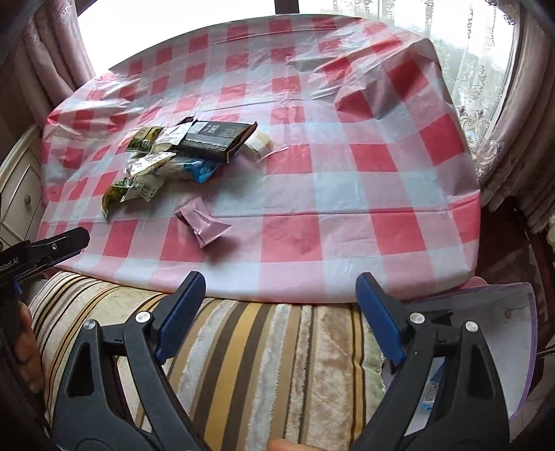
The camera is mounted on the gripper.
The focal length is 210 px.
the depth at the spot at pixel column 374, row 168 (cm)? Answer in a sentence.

I'd estimate 24.8 cm.

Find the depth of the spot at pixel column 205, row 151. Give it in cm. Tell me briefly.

23.6 cm from the camera.

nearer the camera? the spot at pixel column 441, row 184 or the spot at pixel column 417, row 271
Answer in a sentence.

The spot at pixel column 417, row 271 sits closer.

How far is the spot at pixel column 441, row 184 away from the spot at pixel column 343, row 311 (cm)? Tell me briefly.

roughly 20.3 cm

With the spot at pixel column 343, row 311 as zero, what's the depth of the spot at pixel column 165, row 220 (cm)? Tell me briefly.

Close to 6.8 cm.

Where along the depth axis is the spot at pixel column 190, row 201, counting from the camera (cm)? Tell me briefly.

Roughly 22.7 cm.

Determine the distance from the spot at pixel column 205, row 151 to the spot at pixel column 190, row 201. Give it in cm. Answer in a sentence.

I get 6.2 cm.

